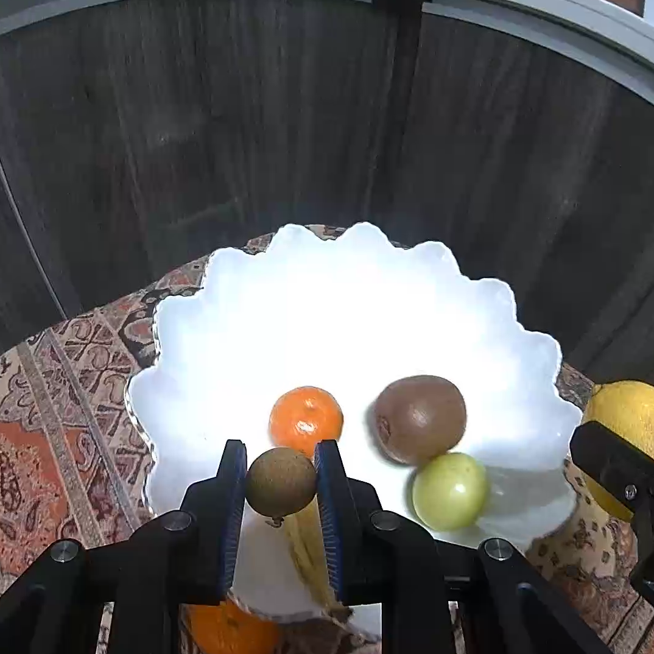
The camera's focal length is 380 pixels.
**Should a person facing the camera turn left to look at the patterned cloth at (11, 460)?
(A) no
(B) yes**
(A)

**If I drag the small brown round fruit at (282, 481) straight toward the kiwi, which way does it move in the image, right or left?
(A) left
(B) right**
(B)

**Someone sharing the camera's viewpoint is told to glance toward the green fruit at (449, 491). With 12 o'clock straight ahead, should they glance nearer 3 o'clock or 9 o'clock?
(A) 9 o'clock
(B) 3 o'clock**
(B)

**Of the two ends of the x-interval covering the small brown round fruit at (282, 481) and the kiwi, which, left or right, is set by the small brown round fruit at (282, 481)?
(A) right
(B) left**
(B)

